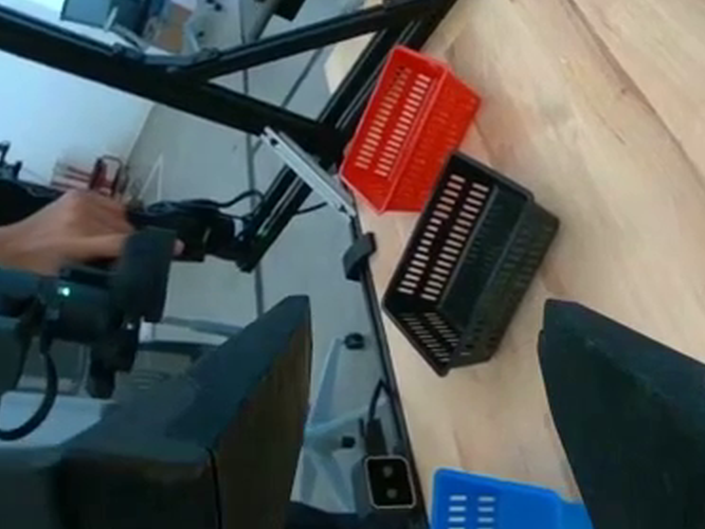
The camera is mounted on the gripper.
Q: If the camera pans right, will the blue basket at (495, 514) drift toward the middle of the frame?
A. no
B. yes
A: B.
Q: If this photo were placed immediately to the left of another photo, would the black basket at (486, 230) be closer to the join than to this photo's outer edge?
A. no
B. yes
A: B.
